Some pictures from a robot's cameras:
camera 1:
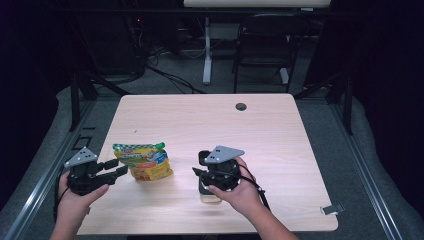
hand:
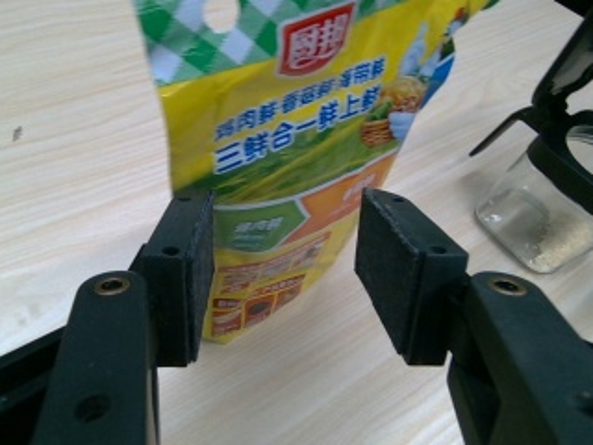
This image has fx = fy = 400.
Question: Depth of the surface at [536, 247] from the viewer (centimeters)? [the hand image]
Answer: 29.2 cm

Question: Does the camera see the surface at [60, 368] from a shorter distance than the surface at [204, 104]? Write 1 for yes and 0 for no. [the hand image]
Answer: 1

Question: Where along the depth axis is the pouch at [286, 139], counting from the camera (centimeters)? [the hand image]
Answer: 11.4 cm

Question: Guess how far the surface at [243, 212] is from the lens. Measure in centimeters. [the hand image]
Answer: 12.1 cm

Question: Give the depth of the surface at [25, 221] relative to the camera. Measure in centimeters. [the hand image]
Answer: 24.8 cm

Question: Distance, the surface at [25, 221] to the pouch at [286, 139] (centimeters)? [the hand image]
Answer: 22.1 cm

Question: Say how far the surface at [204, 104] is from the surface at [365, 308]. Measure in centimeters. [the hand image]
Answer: 20.5 cm

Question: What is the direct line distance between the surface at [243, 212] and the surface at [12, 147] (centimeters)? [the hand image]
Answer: 25.4 cm

